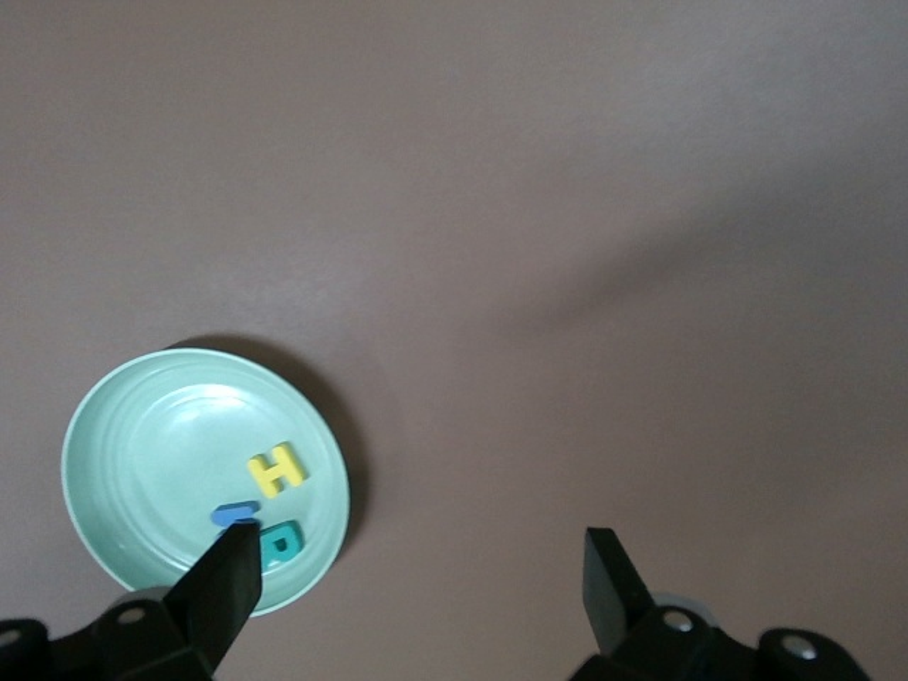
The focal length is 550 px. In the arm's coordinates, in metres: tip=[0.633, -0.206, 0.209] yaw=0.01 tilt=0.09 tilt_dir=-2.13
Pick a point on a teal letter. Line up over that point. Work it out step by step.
Teal letter: at (284, 539)
Spot straight below the gripper: (459, 384)
Gap right in the image ≈ -0.131 m
Gap up in the image ≈ -0.117 m
Image right, in the arm's axes = (cos(yaw), sin(yaw)) = (cos(0.01), sin(0.01)) = (1.000, 0.010)
Image up, in the arm's axes = (-sin(yaw), cos(yaw)) = (-0.010, 1.000)
Move = gap right × image right + gap up × image up = -0.131 × (1.000, 0.010) + (-0.117) × (-0.010, 1.000) = (-0.130, -0.118) m
Target = tip + move = (0.633, -0.206) + (-0.130, -0.118) = (0.503, -0.324) m
Length of the move = √((-0.130)² + (-0.118)²) = 0.176 m
Lined up before moving (within 0.02 m)? 0.176 ≥ 0.02, so no
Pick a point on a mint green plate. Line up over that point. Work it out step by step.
Mint green plate: at (141, 470)
Spot straight below the gripper: (459, 384)
Gap right in the image ≈ -0.233 m
Gap up in the image ≈ -0.062 m
Image right, in the arm's axes = (cos(yaw), sin(yaw)) = (cos(0.01), sin(0.01)) = (1.000, 0.010)
Image up, in the arm's axes = (-sin(yaw), cos(yaw)) = (-0.010, 1.000)
Move = gap right × image right + gap up × image up = -0.233 × (1.000, 0.010) + (-0.062) × (-0.010, 1.000) = (-0.232, -0.064) m
Target = tip + move = (0.633, -0.206) + (-0.232, -0.064) = (0.401, -0.270) m
Length of the move = √((-0.232)² + (-0.064)²) = 0.241 m
Lined up before moving (within 0.02 m)? 0.241 ≥ 0.02, so no
